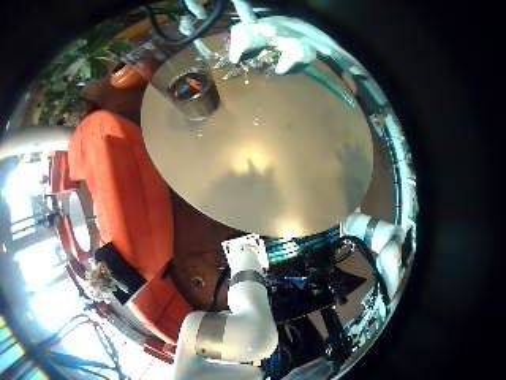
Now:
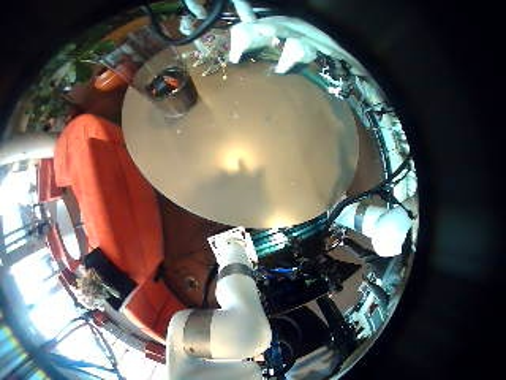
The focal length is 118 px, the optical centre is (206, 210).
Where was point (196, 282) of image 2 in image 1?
[203, 282]
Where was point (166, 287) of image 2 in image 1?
[173, 285]
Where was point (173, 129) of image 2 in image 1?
[193, 131]
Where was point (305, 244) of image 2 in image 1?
[316, 255]
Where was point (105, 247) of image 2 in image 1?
[117, 242]
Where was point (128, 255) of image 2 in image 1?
[139, 252]
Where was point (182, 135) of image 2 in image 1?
[202, 138]
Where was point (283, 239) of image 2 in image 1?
[295, 249]
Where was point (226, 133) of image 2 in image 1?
[248, 140]
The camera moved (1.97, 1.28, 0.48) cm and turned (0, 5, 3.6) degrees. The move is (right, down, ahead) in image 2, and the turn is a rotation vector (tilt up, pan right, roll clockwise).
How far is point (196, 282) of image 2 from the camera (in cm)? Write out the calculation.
Same point in image 1: (203, 282)
Lens distortion: too large to triangulate
Estimated depth ≈ 121.8 cm
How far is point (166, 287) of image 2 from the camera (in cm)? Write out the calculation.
Same point in image 1: (173, 285)
Lens distortion: too large to triangulate
Estimated depth ≈ 128.6 cm
